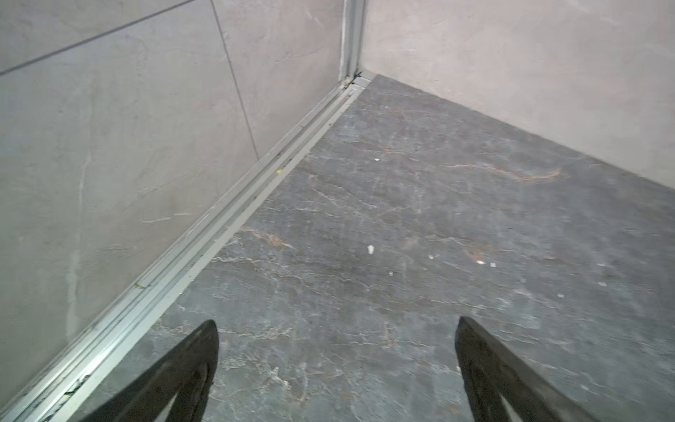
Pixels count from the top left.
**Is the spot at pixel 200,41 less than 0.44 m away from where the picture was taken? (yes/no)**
Yes

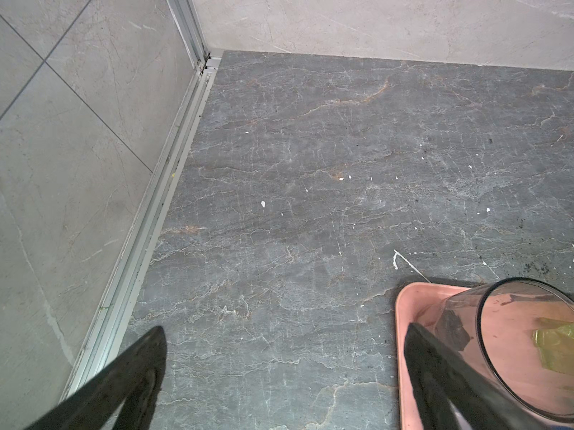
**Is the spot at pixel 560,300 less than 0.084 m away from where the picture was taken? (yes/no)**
No

